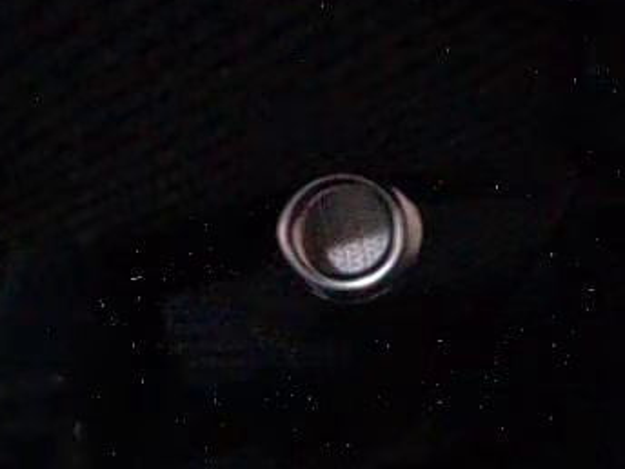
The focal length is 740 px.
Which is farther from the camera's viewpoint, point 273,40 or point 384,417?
point 384,417

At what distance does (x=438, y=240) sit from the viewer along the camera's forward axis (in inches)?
2.86

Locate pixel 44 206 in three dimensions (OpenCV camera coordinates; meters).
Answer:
(-0.023, -0.002, 0.063)

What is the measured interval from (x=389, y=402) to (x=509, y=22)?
42 mm

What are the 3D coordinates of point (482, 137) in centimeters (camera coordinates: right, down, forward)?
(1.5, -0.9, 6.5)

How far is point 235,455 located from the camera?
84 millimetres

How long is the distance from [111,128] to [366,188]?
23 millimetres

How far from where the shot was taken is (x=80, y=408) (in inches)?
2.44

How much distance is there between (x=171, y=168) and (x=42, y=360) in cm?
2.0

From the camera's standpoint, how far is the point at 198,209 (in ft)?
0.215

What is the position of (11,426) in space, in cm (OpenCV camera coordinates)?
(-2.4, 1.5, 5.8)

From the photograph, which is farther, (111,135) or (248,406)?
(248,406)

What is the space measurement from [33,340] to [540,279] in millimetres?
49

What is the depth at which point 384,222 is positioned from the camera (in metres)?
0.069

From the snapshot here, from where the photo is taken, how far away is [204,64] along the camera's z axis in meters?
0.057

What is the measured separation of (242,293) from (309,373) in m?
0.013

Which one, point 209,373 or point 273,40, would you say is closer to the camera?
point 273,40

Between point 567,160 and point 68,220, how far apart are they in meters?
0.046

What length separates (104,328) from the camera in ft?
0.221

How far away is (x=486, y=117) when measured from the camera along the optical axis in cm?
6.3

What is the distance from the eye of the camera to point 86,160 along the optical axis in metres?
0.061
